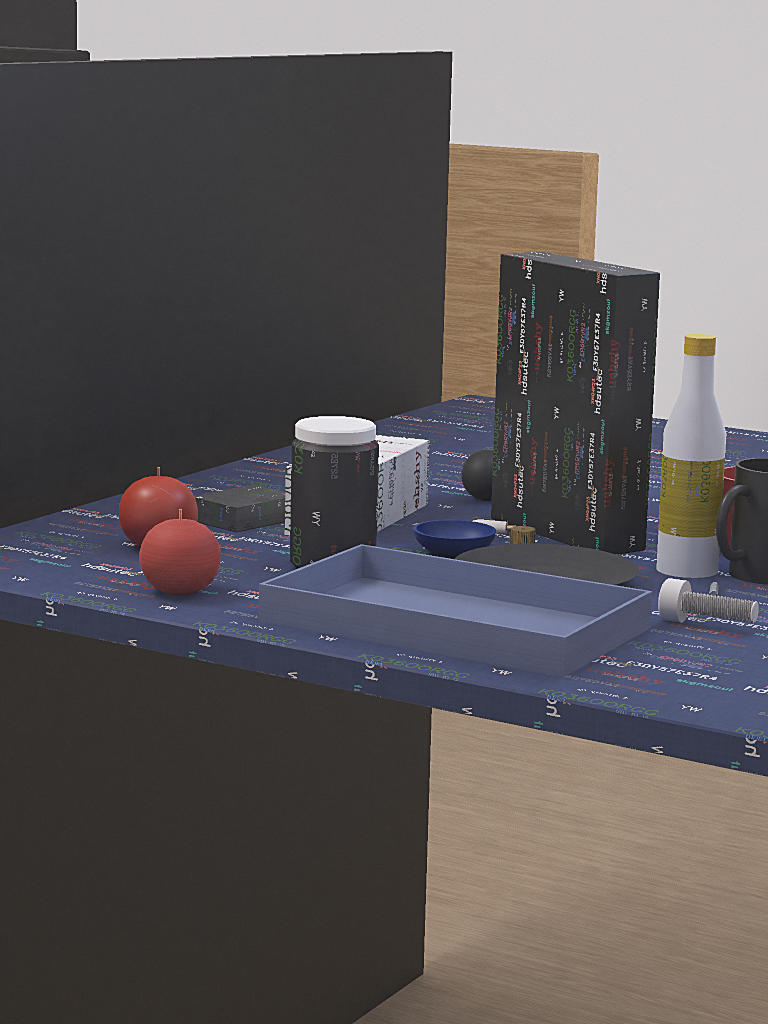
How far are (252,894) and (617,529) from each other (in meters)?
0.91

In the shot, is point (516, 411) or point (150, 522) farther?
point (516, 411)

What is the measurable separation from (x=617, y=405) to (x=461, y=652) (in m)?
0.43

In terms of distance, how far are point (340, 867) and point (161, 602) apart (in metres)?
1.15

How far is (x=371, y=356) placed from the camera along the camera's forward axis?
3.06m

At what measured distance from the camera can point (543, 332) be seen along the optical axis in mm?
2355

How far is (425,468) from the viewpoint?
2.50 meters

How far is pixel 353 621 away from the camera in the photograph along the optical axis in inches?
78.78

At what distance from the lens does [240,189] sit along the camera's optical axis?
2.74 meters

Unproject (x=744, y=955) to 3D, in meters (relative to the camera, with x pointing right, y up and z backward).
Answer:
(0.549, -0.675, -3.526)

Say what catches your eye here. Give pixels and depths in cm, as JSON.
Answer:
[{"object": "mug", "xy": [746, 522], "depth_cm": 222.1}, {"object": "bowl", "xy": [453, 536], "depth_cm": 234.1}]

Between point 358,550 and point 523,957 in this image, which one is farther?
point 523,957

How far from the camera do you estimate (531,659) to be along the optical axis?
192.0cm

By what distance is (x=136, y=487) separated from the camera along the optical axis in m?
2.27

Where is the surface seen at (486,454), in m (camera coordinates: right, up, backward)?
(0.112, 0.063, -2.527)

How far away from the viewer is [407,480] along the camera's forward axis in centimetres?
245.5

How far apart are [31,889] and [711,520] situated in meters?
0.89

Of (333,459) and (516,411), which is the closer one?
(333,459)
